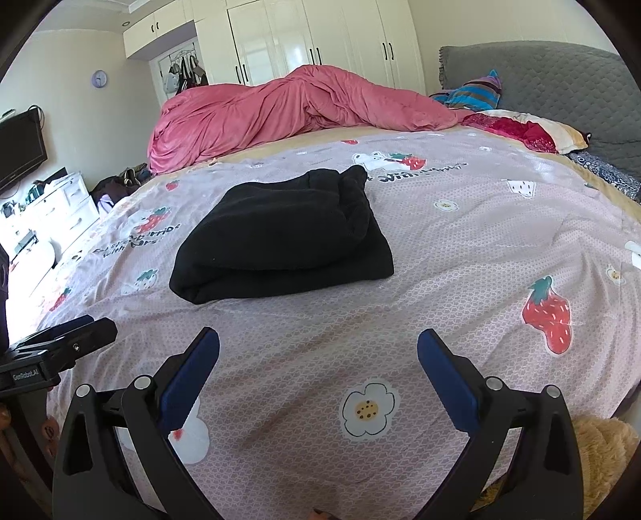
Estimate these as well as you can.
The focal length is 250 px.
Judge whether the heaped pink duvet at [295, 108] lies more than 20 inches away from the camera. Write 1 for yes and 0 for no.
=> 1
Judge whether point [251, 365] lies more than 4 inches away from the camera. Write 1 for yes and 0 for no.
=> 1
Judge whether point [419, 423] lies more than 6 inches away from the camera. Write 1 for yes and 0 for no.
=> 0
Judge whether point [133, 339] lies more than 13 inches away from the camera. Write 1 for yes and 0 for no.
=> 0
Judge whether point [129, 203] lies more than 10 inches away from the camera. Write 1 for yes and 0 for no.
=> 1
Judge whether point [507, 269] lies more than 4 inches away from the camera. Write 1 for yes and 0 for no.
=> 1
